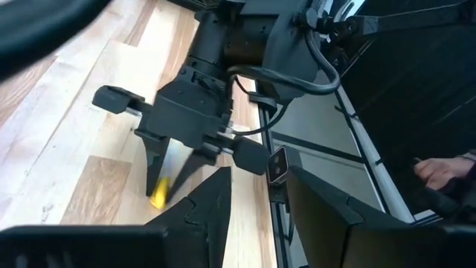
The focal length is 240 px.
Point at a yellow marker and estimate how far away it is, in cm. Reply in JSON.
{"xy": [158, 199], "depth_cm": 26.5}
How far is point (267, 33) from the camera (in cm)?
18.1
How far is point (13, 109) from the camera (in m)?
0.265
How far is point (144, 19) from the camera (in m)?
0.472
